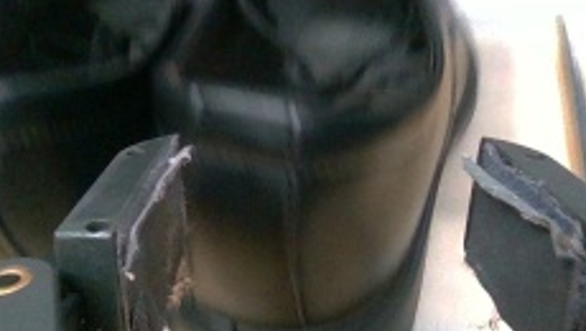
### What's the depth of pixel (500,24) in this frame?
0.331 meters

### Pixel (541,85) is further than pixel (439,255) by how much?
0.071 meters

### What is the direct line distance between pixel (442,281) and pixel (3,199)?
0.150 meters

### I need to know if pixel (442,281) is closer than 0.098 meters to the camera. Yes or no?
no

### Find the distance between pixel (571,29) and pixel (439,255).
0.189 meters

